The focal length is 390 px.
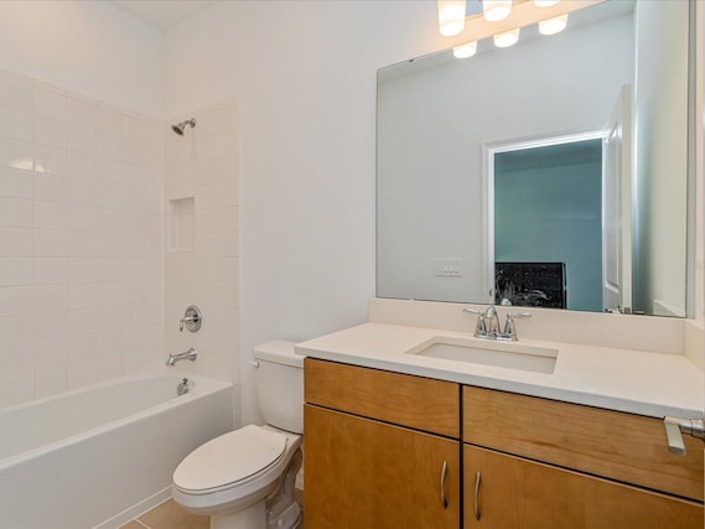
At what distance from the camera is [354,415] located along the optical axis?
3.91 ft

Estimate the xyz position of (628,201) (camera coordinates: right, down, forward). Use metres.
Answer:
(0.89, -0.21, 1.27)

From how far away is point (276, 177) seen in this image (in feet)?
6.75

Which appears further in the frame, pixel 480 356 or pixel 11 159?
pixel 11 159

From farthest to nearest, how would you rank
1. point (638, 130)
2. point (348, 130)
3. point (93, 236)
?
1. point (93, 236)
2. point (348, 130)
3. point (638, 130)

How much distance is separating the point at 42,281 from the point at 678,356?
273 cm

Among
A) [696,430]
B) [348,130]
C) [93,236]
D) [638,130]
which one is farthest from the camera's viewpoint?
[93,236]

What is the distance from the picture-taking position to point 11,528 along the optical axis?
1.41m

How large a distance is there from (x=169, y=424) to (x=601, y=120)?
7.37 ft

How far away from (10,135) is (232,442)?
1860 millimetres

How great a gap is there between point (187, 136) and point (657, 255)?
2.48m

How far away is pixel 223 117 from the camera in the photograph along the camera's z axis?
2.26 meters

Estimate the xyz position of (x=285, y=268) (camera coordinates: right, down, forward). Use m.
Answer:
(-0.36, 0.02, 2.04)

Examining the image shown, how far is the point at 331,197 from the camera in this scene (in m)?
1.89

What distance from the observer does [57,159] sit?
6.79 ft

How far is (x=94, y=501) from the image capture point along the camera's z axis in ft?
5.35

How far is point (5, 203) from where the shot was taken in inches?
73.8

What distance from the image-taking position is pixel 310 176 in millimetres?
1945

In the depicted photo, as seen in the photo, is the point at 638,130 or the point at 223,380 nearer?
the point at 638,130

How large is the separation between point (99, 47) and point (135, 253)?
1221 millimetres

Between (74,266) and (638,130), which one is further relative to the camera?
(74,266)

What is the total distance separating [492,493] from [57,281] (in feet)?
7.49

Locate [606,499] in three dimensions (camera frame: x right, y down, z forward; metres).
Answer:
(0.54, 0.51, 0.84)
